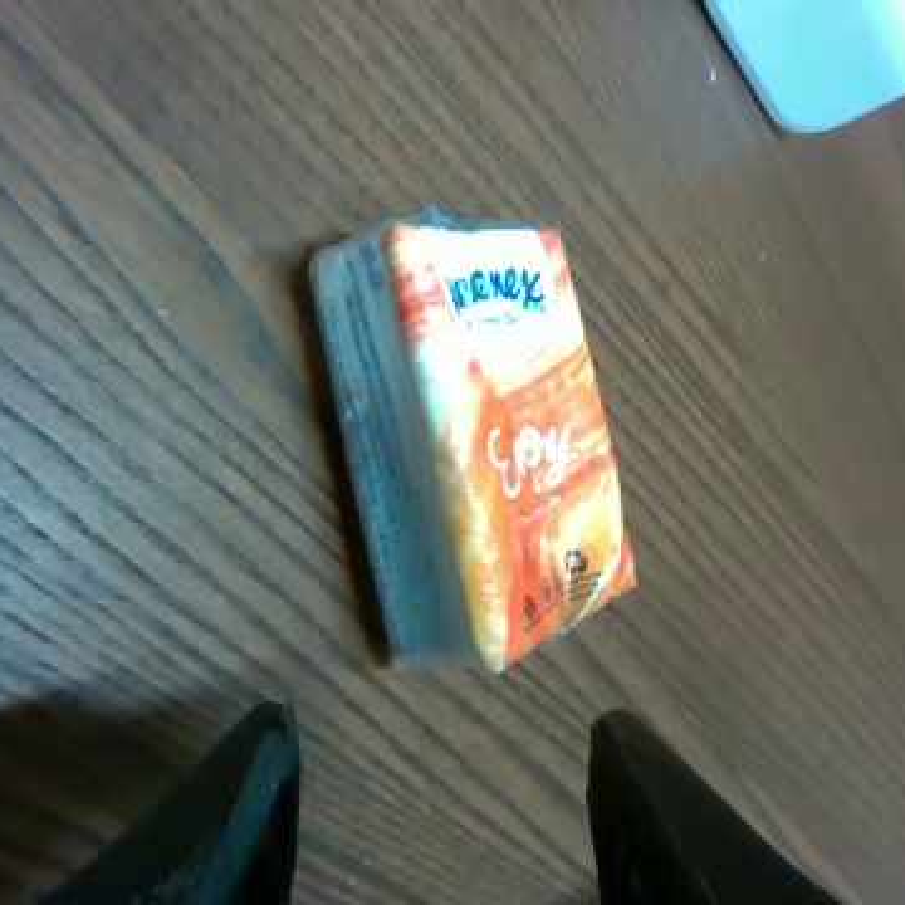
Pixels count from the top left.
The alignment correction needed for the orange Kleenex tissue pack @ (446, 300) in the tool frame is 0 centimeters to the left and 4 centimeters up.
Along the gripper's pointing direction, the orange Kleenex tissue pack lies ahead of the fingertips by 6 centimeters.
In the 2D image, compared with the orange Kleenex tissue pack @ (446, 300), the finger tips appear lower.
